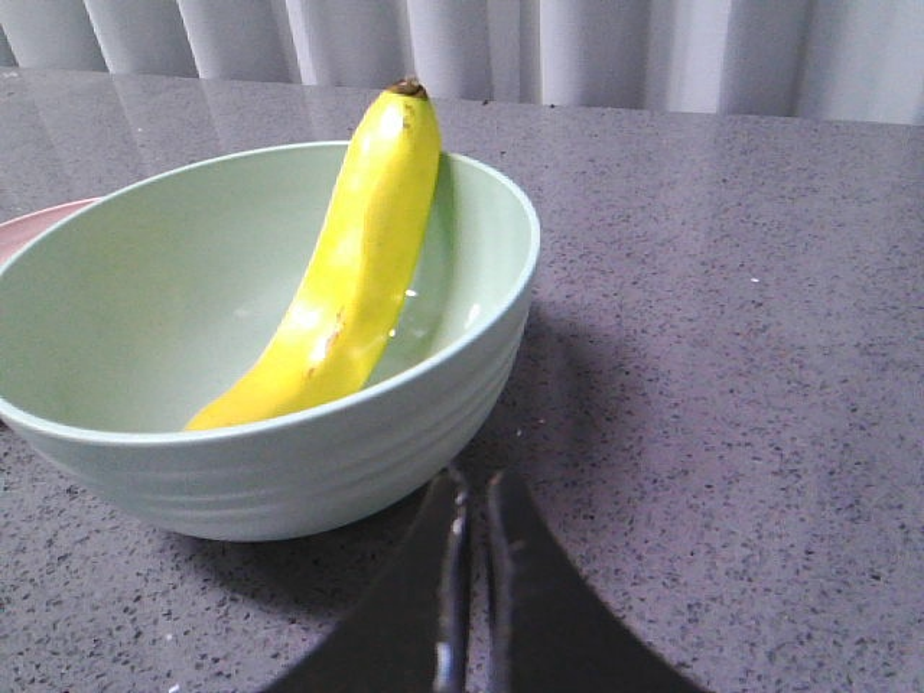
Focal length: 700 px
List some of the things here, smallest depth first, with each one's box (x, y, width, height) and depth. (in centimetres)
yellow banana: [186, 78, 254, 352]; 28.6 cm
light green bowl: [0, 143, 540, 397]; 31.5 cm
pink plate: [0, 198, 98, 66]; 46.1 cm

